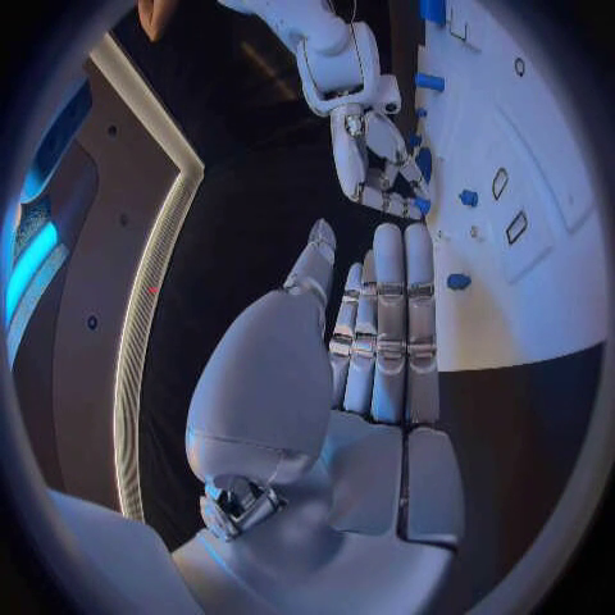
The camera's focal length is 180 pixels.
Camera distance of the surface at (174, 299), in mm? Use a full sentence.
Along the camera's viewing axis, the surface at (174, 299) is 840mm out.
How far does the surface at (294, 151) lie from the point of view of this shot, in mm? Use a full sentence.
Measured from the camera, the surface at (294, 151) is 860mm away.
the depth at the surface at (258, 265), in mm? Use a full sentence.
The camera sees the surface at (258, 265) at a depth of 721mm.
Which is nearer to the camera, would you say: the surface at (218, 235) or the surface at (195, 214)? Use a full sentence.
Looking at the surface at (218, 235) and the surface at (195, 214), the camera sits closer to the surface at (218, 235).
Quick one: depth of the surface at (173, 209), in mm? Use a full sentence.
The camera is separated from the surface at (173, 209) by 951mm.
